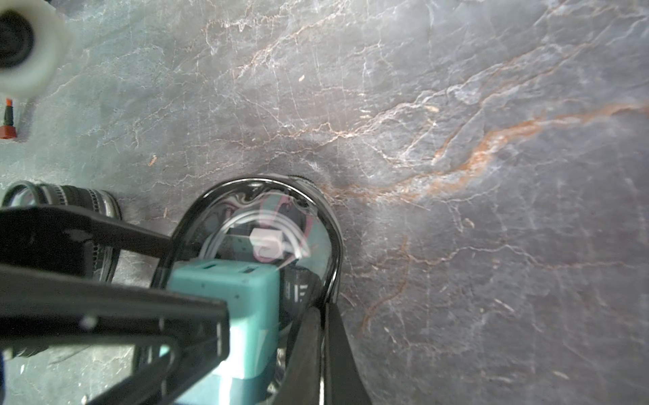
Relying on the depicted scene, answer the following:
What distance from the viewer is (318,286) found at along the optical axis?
92 millimetres

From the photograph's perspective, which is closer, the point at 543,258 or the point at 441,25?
the point at 543,258

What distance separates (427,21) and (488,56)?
0.03m

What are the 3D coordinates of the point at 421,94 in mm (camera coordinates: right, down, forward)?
(50, -46, 110)

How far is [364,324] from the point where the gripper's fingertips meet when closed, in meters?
0.02

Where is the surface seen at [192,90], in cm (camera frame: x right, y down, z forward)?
(-8.9, -7.0, 16.0)

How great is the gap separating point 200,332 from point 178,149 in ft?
0.43

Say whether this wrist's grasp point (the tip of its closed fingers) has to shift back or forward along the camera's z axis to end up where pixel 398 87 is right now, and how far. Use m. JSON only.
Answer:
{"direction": "forward", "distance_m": 0.019}

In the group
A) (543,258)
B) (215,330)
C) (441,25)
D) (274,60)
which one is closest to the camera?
(215,330)

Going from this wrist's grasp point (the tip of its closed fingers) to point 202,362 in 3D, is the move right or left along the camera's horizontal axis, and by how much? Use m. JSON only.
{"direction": "left", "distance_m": 0.034}

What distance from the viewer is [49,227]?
0.334ft

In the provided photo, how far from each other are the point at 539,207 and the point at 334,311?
0.295ft

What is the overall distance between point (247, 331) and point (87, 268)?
0.09 meters

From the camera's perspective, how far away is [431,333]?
9.5 centimetres

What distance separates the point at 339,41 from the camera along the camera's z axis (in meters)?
0.13

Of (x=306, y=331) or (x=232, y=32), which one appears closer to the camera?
(x=306, y=331)

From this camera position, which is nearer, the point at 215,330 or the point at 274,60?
the point at 215,330

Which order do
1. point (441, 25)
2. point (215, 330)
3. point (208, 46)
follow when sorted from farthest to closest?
point (208, 46) → point (441, 25) → point (215, 330)

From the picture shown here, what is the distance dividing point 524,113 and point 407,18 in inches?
2.78

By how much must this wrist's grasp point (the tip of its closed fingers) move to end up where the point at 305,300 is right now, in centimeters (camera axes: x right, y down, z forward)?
(-0.6, -1.3, -0.6)

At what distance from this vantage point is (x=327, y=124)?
0.406ft

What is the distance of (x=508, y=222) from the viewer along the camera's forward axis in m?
0.09

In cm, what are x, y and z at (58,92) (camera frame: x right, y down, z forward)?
(-25.3, -9.4, 21.9)

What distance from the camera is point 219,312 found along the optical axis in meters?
0.07

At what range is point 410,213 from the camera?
104 millimetres

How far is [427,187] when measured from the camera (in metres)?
0.10

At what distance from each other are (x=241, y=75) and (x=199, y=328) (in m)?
0.14
